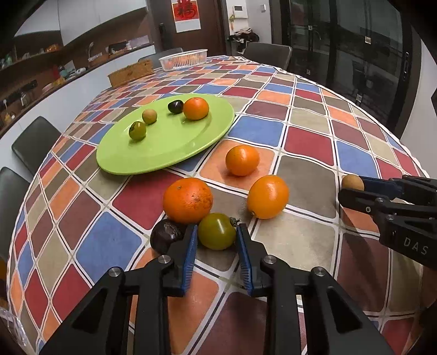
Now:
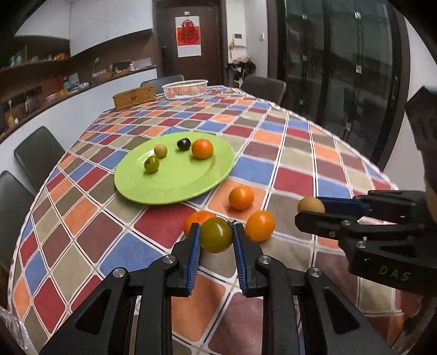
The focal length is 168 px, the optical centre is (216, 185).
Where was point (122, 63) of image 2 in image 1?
[118, 44]
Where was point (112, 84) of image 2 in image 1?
[109, 65]
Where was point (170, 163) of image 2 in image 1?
[159, 128]
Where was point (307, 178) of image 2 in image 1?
[324, 140]
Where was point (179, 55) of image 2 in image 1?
[178, 30]
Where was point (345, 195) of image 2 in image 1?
[369, 162]
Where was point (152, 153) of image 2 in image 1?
[140, 120]
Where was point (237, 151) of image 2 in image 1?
[239, 110]
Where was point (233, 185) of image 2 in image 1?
[232, 146]
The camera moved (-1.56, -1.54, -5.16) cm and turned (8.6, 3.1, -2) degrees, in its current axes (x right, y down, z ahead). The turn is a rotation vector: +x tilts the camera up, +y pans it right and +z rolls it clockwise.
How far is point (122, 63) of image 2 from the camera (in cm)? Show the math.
In image 1: (118, 44)
Lens distortion: too large to triangulate
Estimated depth: about 140.2 cm
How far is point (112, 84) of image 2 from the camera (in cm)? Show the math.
In image 1: (109, 65)
Lens distortion: too large to triangulate
Estimated depth: about 136.7 cm
